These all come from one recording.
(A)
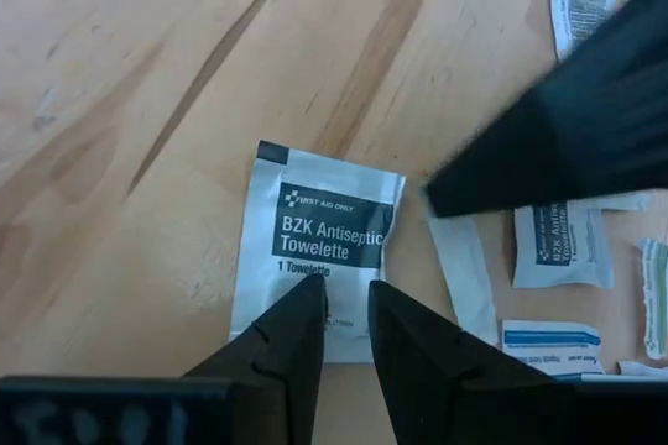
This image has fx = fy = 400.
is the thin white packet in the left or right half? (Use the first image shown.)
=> right
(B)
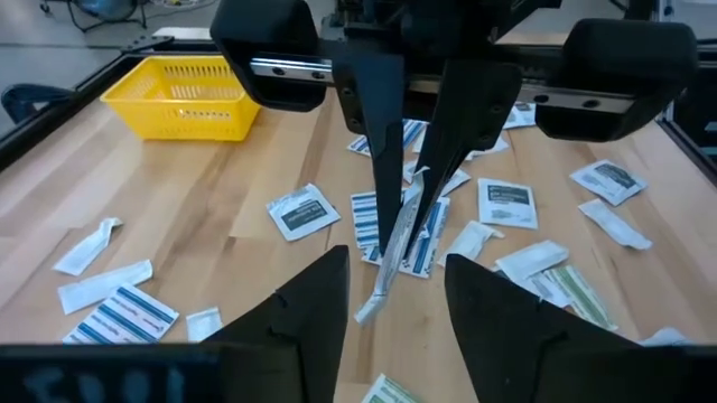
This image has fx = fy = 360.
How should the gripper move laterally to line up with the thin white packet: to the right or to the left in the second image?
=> left
